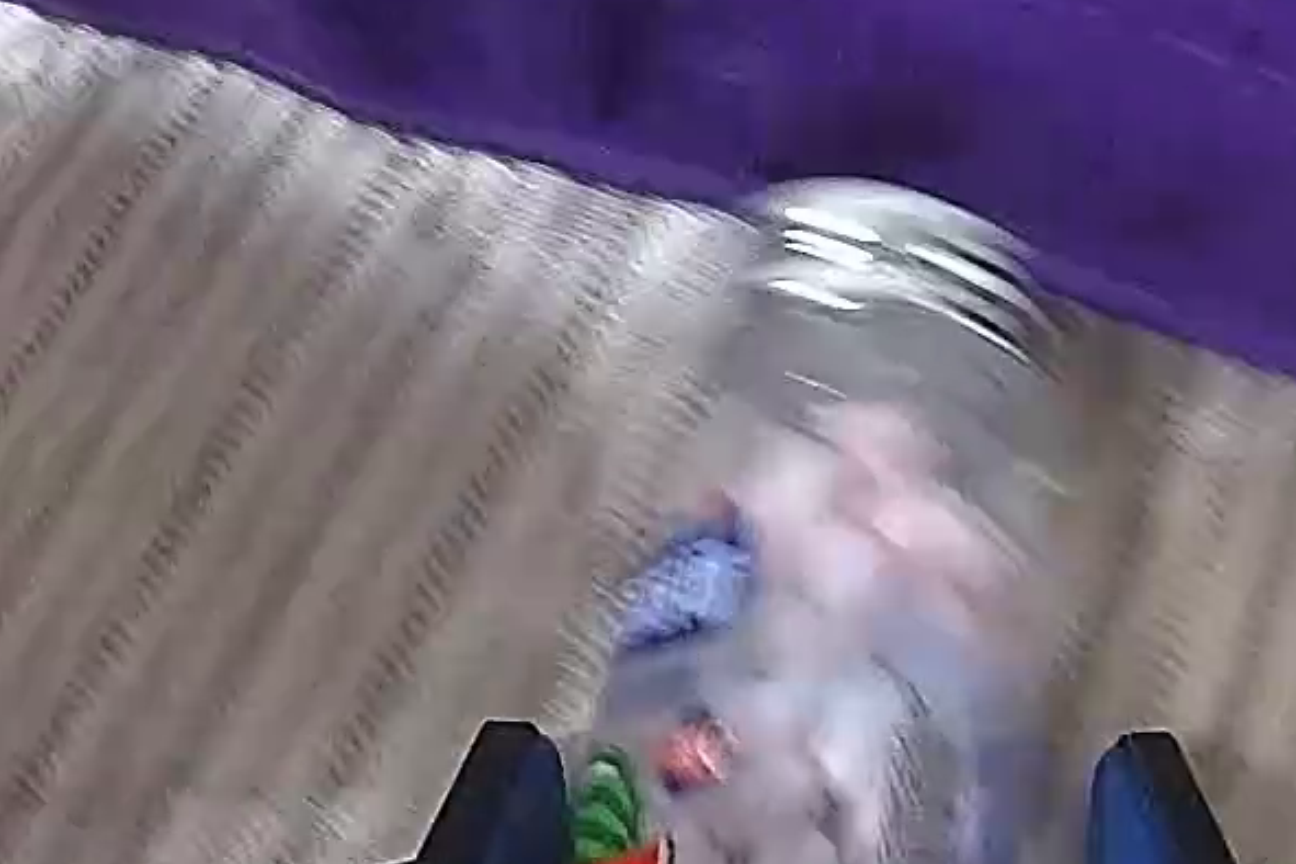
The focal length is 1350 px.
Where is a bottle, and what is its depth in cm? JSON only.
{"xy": [808, 772], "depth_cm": 9.6}
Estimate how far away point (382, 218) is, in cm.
15.3
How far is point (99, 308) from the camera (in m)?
0.148
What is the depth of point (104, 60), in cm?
16.5
